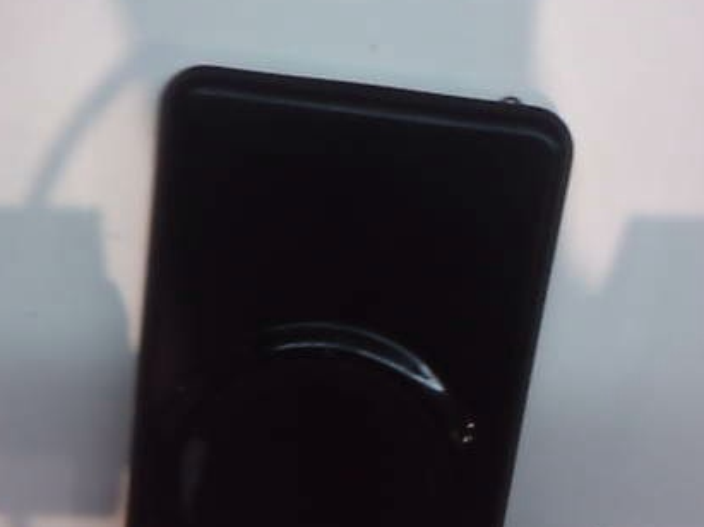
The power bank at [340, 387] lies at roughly 13.5 cm from the camera.
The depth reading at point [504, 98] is 14.2 cm.
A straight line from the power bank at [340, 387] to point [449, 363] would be 2.0 cm long.
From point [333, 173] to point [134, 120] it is 4.2 cm.
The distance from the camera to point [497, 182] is 12.9 cm.
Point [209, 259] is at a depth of 13.4 cm.
